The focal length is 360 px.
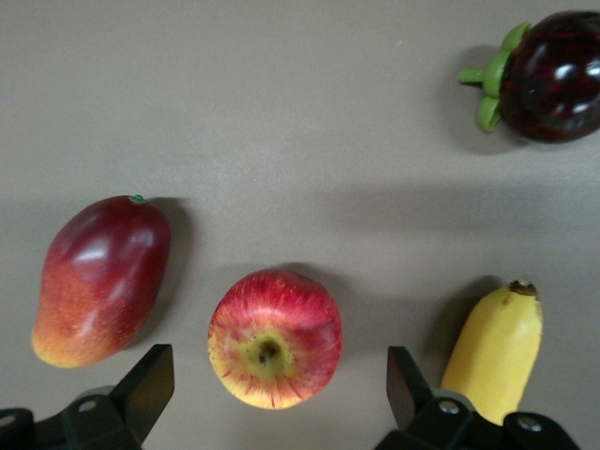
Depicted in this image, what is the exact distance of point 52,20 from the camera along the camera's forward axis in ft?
0.81

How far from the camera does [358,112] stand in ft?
0.74

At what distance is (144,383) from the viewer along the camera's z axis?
0.405 feet

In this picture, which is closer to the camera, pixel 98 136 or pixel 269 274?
pixel 269 274

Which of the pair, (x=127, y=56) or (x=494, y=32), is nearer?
(x=494, y=32)

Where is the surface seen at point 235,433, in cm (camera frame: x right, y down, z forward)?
(-4.8, 14.6, 25.7)

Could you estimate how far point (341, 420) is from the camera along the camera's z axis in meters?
0.25

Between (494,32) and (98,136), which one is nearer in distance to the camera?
(494,32)

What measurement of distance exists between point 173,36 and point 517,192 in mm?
239

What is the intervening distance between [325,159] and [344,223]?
42 millimetres

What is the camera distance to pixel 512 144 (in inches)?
8.53

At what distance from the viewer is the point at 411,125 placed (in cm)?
22.3

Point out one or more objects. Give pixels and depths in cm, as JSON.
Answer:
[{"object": "elongated red-yellow fruit", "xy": [99, 279], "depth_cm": 19.8}, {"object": "apple", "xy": [275, 338], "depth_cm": 18.2}]

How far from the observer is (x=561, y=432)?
0.09 meters

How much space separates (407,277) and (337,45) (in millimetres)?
152

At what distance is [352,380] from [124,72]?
25.8cm

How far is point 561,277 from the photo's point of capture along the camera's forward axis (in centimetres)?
22.1

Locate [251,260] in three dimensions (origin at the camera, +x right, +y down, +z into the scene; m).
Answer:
(-0.034, 0.021, 0.244)
